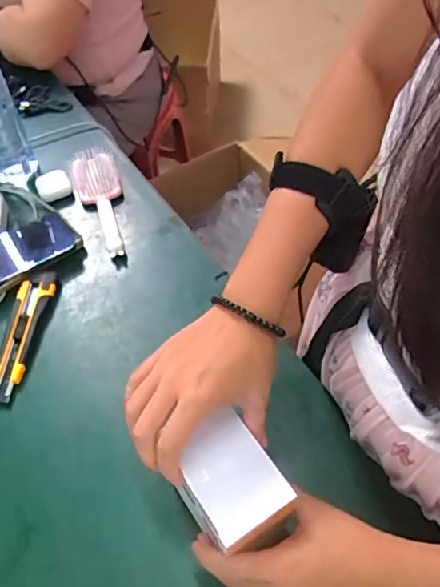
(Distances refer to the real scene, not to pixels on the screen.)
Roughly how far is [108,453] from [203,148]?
1406mm

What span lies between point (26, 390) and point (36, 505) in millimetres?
116

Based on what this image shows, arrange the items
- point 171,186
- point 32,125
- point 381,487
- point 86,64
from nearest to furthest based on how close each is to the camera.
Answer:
point 381,487 < point 32,125 < point 86,64 < point 171,186

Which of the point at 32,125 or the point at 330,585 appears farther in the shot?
the point at 32,125

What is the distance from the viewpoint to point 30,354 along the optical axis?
56.5 cm

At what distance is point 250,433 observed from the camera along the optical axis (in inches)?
15.71

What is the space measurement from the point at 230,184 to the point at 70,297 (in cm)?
81.5

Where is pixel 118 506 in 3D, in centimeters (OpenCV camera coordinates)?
(-9.5, 19.9, 49.1)

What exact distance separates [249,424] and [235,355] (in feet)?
0.211

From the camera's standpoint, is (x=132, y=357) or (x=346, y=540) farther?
(x=132, y=357)

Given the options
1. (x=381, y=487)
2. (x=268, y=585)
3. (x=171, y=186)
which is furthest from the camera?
(x=171, y=186)

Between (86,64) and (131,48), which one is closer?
(86,64)

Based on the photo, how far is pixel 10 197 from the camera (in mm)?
714

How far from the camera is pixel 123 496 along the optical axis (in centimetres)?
49.5

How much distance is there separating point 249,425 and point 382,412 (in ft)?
0.320

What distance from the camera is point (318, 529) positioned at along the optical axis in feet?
1.278

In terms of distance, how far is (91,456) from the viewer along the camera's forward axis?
513mm

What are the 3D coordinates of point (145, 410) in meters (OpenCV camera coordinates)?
(-0.054, 0.084, 0.376)

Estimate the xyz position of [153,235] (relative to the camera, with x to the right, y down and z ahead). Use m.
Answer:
(-0.084, -0.072, 0.658)

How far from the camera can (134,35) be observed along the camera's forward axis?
105.9cm

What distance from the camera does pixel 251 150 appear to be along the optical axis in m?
1.327

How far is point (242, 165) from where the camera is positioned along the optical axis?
4.382 ft

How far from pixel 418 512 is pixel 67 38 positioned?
2.795ft
